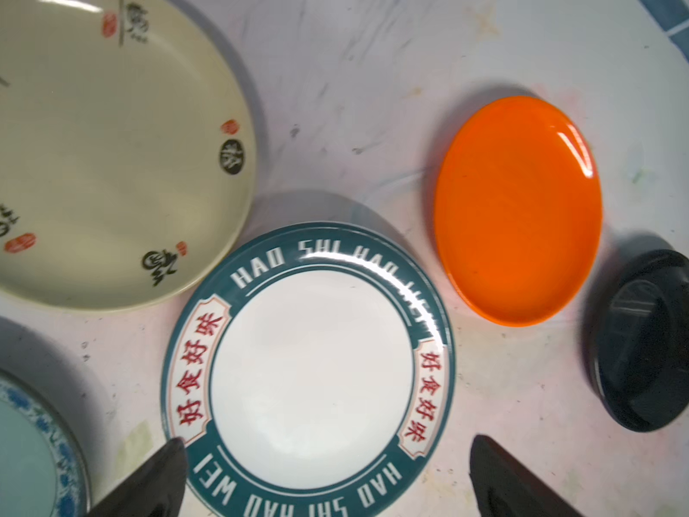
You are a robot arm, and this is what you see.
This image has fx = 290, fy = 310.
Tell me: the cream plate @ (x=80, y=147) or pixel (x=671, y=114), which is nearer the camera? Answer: The cream plate @ (x=80, y=147)
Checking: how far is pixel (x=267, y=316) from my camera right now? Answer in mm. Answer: About 177 mm
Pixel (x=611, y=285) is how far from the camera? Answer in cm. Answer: About 26.2 cm
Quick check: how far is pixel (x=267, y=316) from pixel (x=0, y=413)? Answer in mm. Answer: About 136 mm
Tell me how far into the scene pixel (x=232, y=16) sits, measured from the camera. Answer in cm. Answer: About 17.2 cm
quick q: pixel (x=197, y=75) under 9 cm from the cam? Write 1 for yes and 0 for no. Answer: 0
